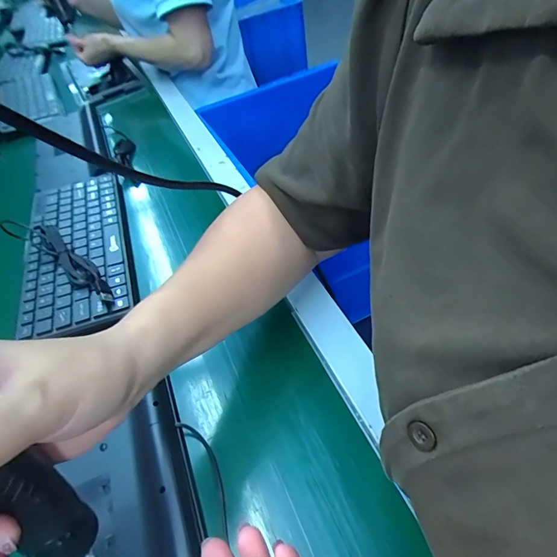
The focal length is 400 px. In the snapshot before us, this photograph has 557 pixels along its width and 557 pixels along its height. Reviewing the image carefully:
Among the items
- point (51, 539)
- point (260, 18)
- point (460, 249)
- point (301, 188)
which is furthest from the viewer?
point (260, 18)

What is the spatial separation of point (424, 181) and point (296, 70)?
4.548 ft

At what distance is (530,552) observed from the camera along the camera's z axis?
0.160 m

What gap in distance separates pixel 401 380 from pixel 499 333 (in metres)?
0.053

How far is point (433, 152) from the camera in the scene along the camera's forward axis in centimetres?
19.0

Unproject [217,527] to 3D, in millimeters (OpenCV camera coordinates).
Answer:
(-56, 229, 371)

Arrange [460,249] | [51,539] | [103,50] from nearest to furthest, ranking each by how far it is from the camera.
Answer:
[460,249], [51,539], [103,50]

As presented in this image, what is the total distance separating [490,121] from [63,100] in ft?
3.213

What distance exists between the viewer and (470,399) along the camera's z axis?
0.156 meters

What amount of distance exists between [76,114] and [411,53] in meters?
0.801

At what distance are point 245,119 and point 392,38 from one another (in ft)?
2.390

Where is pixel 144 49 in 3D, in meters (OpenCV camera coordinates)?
(-0.284, -0.485, 0.855)

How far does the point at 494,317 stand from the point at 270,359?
28.9 cm

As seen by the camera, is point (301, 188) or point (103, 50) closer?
point (301, 188)

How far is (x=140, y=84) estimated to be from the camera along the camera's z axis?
877 millimetres

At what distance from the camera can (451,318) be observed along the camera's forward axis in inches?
6.95

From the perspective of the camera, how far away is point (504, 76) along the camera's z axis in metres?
0.162

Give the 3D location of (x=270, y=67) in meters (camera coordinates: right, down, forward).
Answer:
(-0.024, -0.680, 1.302)

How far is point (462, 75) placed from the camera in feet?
0.578

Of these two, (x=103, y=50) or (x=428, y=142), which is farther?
(x=103, y=50)

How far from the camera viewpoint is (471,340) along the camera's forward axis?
168 millimetres

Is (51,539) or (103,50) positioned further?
(103,50)

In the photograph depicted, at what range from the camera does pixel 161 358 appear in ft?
0.826
